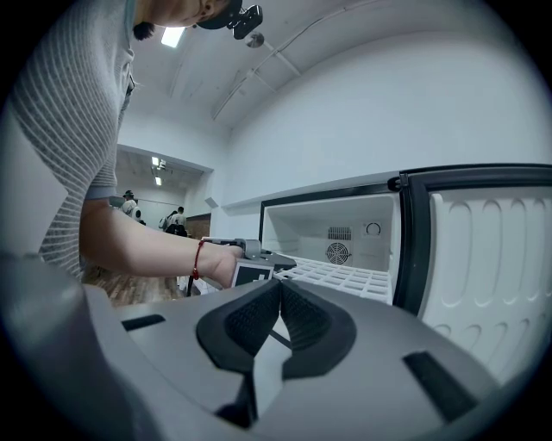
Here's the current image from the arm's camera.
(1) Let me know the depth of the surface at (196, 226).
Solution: 3.31m
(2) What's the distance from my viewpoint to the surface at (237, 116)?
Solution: 1.99m
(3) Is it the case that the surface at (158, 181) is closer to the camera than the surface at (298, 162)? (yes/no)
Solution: No
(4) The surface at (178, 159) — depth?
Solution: 1.70m
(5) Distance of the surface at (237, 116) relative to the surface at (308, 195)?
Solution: 2.56m
